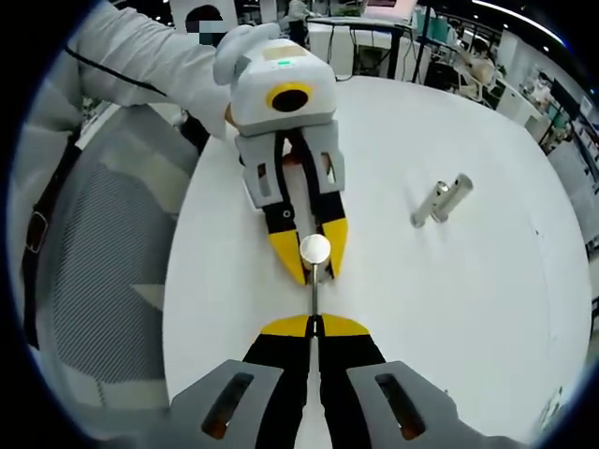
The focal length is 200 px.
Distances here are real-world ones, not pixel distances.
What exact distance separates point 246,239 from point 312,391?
160 millimetres

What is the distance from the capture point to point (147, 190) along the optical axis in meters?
0.196

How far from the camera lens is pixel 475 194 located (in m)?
0.212

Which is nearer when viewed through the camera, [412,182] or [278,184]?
[278,184]

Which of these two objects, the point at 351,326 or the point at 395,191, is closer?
the point at 351,326

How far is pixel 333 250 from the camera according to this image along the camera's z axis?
0.153 metres

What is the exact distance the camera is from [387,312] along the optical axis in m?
0.157

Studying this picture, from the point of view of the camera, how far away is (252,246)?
19.3 cm

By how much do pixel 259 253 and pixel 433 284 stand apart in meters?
0.178

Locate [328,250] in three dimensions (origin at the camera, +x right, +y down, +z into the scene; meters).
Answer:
(0.012, 0.014, 0.121)

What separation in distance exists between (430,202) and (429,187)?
0.075m

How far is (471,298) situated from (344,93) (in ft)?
1.369

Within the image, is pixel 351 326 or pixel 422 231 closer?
pixel 351 326

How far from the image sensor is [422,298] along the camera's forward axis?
0.159 meters

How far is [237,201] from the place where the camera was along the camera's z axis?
8.65 inches

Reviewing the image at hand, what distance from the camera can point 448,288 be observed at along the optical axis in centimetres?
16.0

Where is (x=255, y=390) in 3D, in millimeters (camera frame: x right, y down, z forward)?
(-16, 48, 42)

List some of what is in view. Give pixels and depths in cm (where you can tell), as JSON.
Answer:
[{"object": "metal pin", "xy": [315, 249], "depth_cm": 12.1}, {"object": "cotter pin", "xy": [315, 293]}]
